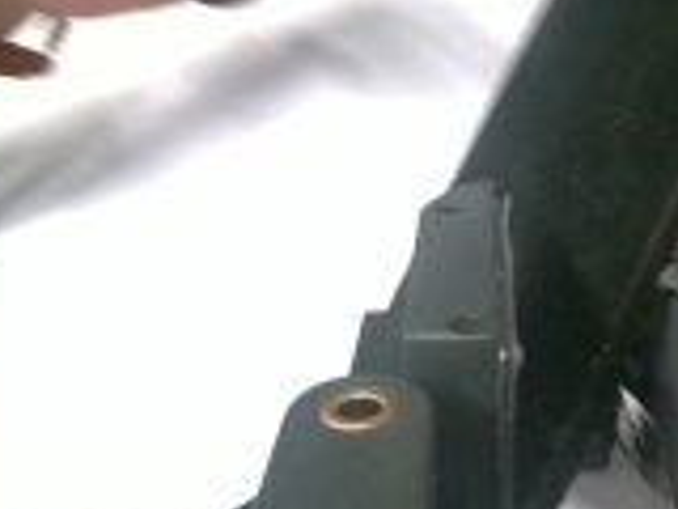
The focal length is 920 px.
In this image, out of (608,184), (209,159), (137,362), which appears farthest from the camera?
(209,159)

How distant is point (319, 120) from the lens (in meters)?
0.25

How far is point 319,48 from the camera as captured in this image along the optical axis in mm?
277

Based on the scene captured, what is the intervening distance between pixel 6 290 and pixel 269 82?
0.09m

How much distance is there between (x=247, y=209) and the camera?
9.48 inches

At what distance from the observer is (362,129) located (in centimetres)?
23.8

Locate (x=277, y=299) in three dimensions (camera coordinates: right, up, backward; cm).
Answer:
(-1.3, -1.0, -21.2)

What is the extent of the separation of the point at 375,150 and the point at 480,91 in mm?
30

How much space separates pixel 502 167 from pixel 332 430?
55 mm

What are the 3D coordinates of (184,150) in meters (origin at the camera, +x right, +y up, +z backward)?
(-0.044, 0.031, -0.279)

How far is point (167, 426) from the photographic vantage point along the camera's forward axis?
0.20 m

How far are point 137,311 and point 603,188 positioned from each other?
165mm

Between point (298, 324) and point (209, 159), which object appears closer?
point (298, 324)

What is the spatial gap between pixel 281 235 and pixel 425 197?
38 millimetres

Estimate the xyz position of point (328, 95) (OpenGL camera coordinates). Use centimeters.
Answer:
(-0.2, 4.4, -25.8)

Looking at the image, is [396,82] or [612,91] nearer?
[612,91]

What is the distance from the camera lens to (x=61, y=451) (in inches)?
8.52

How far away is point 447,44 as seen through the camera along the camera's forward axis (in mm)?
243

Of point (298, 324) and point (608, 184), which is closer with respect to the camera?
point (608, 184)

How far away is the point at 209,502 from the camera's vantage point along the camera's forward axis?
0.600 feet

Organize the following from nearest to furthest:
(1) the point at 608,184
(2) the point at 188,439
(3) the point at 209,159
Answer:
(1) the point at 608,184 < (2) the point at 188,439 < (3) the point at 209,159

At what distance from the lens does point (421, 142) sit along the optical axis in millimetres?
221

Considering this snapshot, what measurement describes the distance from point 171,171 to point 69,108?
0.08m
